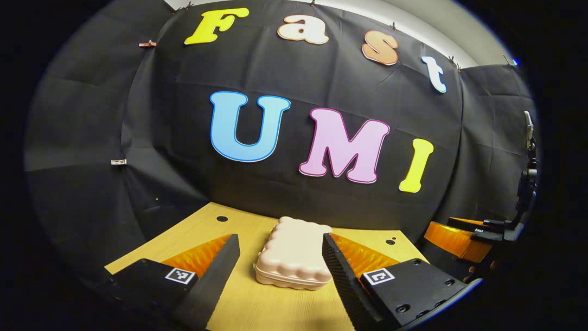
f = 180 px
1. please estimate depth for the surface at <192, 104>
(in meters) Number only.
0.607
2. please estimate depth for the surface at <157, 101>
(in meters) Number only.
0.585
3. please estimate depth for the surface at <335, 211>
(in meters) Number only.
0.748
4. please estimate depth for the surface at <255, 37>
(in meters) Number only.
0.535
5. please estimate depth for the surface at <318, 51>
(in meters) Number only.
0.565
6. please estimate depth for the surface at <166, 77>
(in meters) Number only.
0.556
